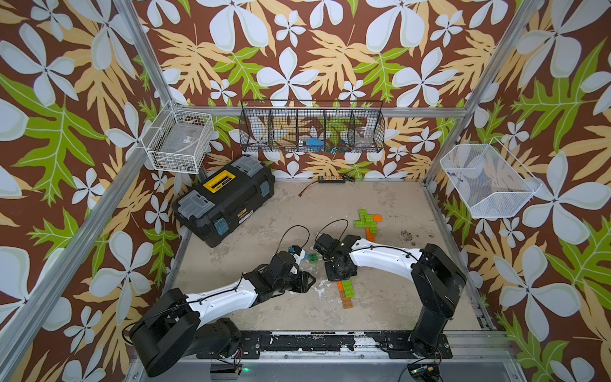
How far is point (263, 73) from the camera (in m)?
0.85
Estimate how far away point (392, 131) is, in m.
1.04
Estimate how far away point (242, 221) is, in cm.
105.4
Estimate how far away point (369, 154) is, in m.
1.15
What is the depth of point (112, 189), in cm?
63.8
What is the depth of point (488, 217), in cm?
86.1
